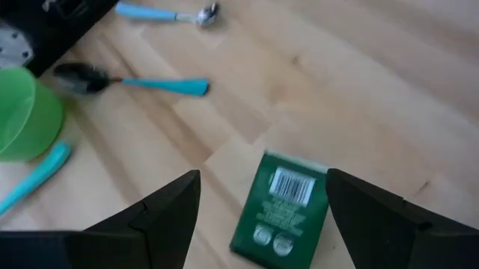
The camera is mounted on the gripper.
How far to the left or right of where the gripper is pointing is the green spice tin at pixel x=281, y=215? Right: 0.7 inches
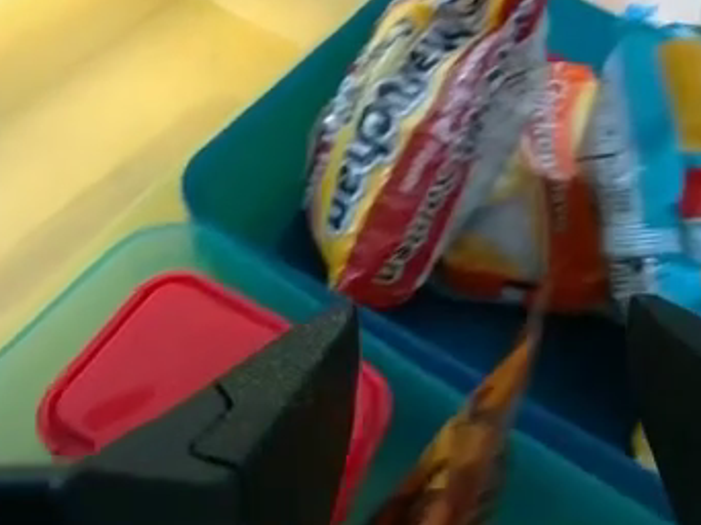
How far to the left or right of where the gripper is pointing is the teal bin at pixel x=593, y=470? Right: 1.1 inches
